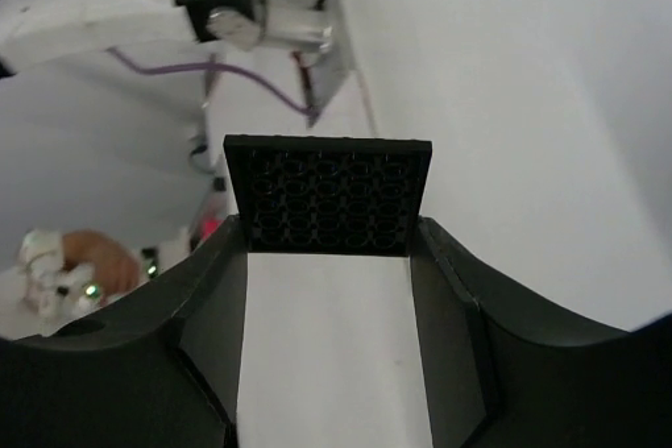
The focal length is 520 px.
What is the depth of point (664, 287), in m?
0.255
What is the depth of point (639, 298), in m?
0.266
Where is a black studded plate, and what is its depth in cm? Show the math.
Location: (334, 195)
Edges: (235, 193), (420, 198)
Size in pixels = sqrt((420 - 235)^2 + (198 - 193)^2) = 185 px
Physical size: about 4.9 cm
Distance from the camera = focal length * physical size / size in pixels = 520 * 4.9 / 185 = 13.8 cm
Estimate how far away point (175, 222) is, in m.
1.905
